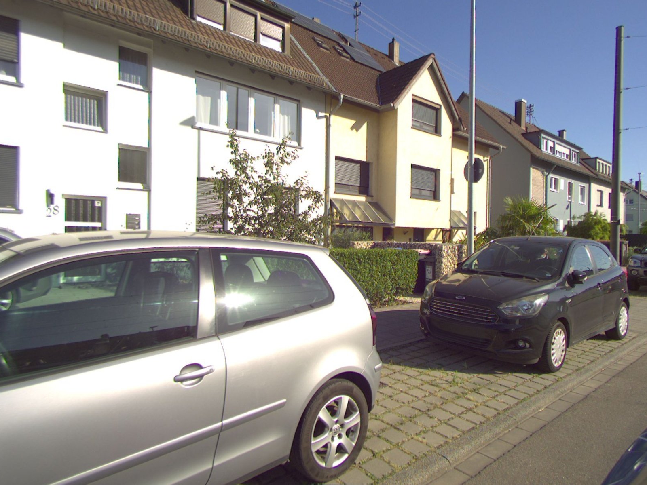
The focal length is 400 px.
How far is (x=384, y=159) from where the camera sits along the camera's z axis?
1609 centimetres

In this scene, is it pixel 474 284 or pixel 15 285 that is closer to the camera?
pixel 15 285

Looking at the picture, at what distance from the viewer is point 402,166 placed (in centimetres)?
1573

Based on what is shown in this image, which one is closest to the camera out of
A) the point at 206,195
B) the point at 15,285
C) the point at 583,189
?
the point at 15,285

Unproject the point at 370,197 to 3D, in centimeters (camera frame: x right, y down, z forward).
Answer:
(190, -172, 1608)

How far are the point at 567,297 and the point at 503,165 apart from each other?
25.4 metres

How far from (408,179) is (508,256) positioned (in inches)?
391

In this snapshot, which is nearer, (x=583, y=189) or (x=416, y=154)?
(x=416, y=154)

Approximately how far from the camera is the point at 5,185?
896 centimetres

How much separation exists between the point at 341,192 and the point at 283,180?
450cm

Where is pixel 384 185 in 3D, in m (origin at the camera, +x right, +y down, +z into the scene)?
(2.48, -2.21, 16.15)

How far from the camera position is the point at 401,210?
15.8 m

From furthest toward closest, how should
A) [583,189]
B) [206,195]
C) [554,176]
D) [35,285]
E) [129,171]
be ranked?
1. [583,189]
2. [554,176]
3. [206,195]
4. [129,171]
5. [35,285]

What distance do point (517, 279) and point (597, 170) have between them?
117ft

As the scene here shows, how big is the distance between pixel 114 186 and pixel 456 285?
904 centimetres

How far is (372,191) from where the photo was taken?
16.3m

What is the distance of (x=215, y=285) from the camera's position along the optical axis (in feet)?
10.9

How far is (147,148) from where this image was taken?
11.0 meters

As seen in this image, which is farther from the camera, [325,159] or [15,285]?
[325,159]

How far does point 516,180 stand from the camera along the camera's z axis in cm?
2664

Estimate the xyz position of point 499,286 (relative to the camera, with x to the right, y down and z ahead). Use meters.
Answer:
(2.06, 0.49, 4.67)

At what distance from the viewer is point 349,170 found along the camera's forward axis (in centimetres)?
1555

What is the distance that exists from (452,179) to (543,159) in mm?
11000
